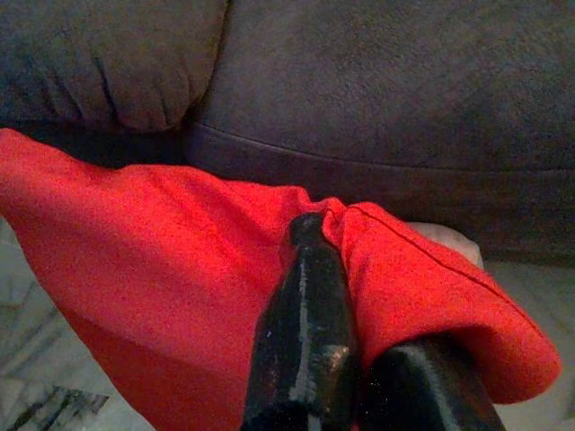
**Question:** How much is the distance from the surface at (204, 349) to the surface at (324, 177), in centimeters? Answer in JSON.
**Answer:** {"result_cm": 22.0}

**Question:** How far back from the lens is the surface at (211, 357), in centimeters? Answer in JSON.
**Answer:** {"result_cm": 10.4}

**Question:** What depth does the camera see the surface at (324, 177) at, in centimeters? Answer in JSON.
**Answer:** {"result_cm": 30.7}

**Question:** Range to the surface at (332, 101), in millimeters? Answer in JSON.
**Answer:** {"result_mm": 273}

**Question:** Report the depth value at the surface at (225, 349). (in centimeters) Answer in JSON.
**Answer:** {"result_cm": 10.2}

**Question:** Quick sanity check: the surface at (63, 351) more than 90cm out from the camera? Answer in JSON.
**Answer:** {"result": false}

